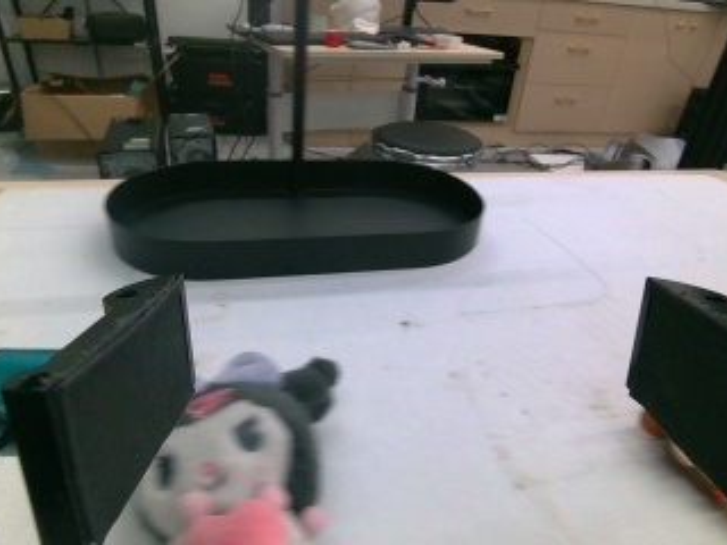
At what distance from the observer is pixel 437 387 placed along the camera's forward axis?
0.258m

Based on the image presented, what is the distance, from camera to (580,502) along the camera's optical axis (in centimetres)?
20.5

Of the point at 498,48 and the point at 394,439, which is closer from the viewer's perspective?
the point at 394,439

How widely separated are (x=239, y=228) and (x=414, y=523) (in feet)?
0.909

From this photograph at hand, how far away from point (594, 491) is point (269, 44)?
147.7cm

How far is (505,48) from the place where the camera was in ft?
8.770

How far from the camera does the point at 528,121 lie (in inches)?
113.01

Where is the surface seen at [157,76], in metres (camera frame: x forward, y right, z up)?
(2.440, -1.028, 0.984)

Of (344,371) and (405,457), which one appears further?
(344,371)

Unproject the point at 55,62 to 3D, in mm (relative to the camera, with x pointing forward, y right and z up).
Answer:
(2715, -1722, 1177)

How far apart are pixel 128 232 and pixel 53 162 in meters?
2.317

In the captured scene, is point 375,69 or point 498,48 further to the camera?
point 498,48

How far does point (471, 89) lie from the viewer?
277.7cm

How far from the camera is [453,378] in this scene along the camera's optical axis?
266mm

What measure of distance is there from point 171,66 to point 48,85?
582 millimetres

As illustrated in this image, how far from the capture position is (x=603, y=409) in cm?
25.3

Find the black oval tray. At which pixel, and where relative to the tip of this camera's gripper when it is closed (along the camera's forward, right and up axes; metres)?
(294,223), offset (0.305, -0.068, 0.048)

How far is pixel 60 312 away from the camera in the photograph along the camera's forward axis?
0.945ft

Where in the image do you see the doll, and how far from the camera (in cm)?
(241, 462), 15.3 cm
